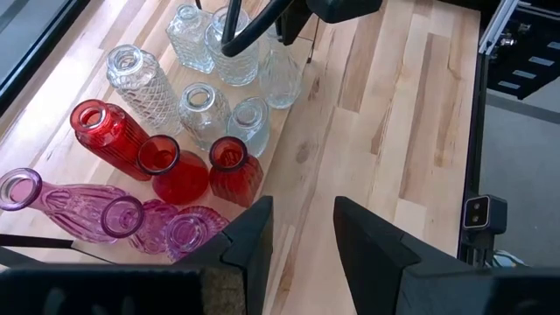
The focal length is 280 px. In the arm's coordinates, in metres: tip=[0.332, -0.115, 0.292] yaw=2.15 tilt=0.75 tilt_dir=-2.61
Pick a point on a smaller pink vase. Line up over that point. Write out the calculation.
Smaller pink vase: at (199, 222)
Where the gripper would land: (281, 260)
Offset right in the image ≈ -0.078 m
Offset up in the image ≈ 0.022 m
Image right, in the arm's axes = (cos(yaw), sin(yaw)) = (cos(2.15), sin(2.15)) = (-0.547, 0.837)
Image up, in the arm's axes = (-sin(yaw), cos(yaw)) = (-0.837, -0.547)
Move = offset right × image right + offset up × image up = -0.078 × (-0.547, 0.837) + 0.022 × (-0.837, -0.547) = (0.024, -0.077) m
Target = tip + move = (0.332, -0.115) + (0.024, -0.077) = (0.356, -0.192) m
Distance to move = √(0.024² + (-0.077)²) = 0.081 m
Lined up before the move (within 0.02 m)? 0.081 ≥ 0.02, so no
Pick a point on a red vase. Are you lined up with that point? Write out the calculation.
Red vase: at (178, 169)
Where the gripper would land: (281, 260)
Offset right in the image ≈ -0.114 m
Offset up in the image ≈ 0.084 m
Image right, in the arm's axes = (cos(yaw), sin(yaw)) = (cos(2.15), sin(2.15)) = (-0.547, 0.837)
Image up, in the arm's axes = (-sin(yaw), cos(yaw)) = (-0.837, -0.547)
Move = offset right × image right + offset up × image up = -0.114 × (-0.547, 0.837) + 0.084 × (-0.837, -0.547) = (-0.008, -0.141) m
Target = tip + move = (0.332, -0.115) + (-0.008, -0.141) = (0.324, -0.256) m
Distance to move = √((-0.008)² + (-0.141)²) = 0.141 m
Lined up (within 0.02 m)? 0.141 ≥ 0.02, so no
